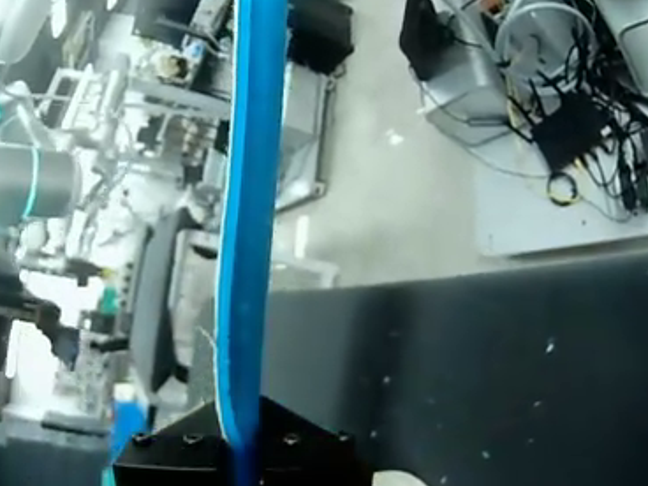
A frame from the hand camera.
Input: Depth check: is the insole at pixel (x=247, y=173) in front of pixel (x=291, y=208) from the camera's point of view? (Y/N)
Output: Y
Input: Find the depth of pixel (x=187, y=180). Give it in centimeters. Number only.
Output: 319.9
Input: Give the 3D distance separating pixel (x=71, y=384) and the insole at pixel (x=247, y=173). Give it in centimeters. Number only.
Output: 499.3
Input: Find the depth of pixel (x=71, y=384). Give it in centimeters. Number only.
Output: 359.5
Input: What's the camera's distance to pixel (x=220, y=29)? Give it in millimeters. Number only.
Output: 1805
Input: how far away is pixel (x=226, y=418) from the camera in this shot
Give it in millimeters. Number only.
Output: 80
